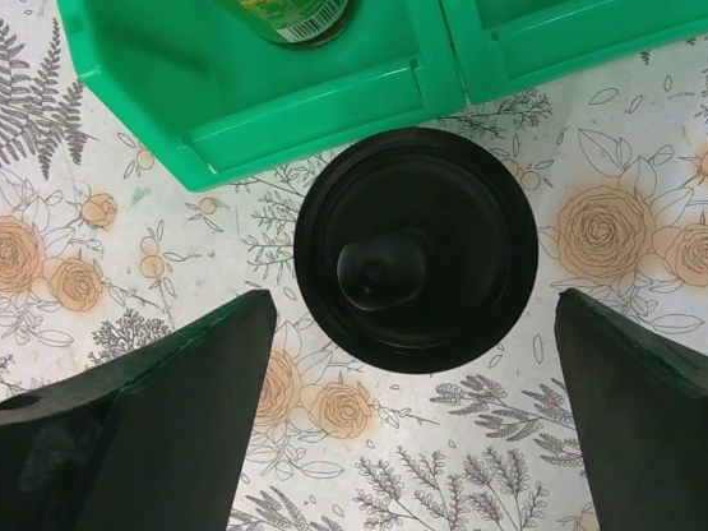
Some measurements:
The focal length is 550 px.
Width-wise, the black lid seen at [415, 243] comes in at 6.0 centimeters.
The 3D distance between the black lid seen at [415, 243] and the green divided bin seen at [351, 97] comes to 11.7 centimeters.
